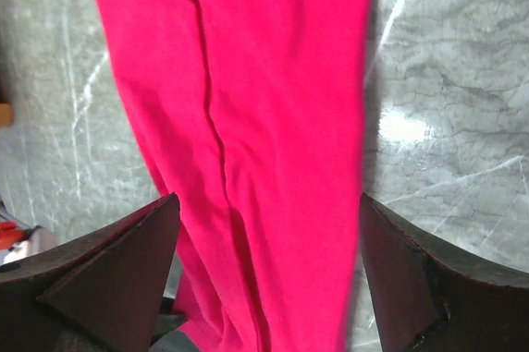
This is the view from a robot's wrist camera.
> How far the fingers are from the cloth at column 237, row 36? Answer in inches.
5.1
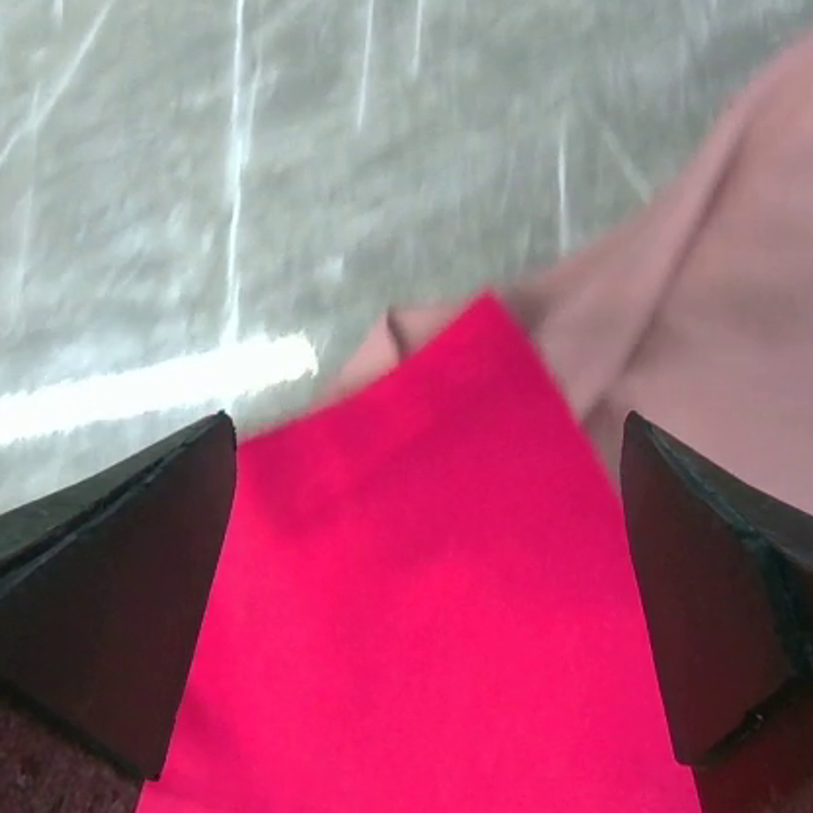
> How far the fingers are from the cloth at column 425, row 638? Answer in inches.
4.9
